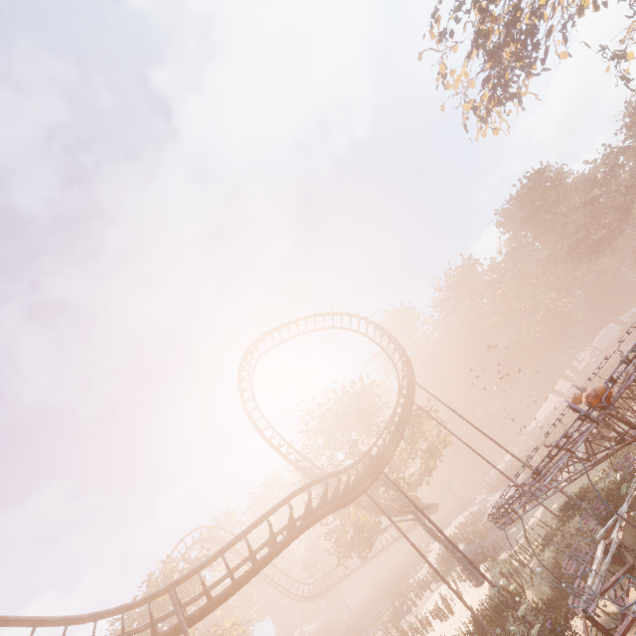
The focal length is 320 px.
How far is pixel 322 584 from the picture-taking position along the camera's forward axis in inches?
1973

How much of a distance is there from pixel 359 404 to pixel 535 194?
4991 cm

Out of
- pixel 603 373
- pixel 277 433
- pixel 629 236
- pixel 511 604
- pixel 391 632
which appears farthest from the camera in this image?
pixel 629 236

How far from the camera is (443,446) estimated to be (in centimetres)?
3091

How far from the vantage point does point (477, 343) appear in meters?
64.0

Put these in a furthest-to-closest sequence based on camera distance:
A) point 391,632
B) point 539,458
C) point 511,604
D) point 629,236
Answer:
point 629,236 → point 539,458 → point 391,632 → point 511,604

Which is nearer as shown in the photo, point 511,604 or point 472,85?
point 511,604

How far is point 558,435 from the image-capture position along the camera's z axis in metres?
44.1

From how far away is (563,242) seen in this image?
6488cm

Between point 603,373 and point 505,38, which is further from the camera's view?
point 603,373

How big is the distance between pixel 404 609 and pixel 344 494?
27970mm

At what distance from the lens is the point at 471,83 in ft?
87.9

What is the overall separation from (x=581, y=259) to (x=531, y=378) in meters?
22.7

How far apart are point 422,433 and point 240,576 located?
22.8m

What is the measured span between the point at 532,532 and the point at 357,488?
1794cm

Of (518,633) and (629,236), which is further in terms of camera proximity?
(629,236)

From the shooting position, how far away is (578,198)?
230 ft

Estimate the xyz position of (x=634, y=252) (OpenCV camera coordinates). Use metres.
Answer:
(55.02, -11.32, 55.28)

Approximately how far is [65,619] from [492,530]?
36.6 m

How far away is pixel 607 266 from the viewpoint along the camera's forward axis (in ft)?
220

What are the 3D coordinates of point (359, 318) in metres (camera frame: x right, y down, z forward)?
(3.58, 0.04, 27.62)

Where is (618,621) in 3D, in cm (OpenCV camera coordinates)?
(1009, 1019, 1067)

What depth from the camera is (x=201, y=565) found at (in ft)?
35.9
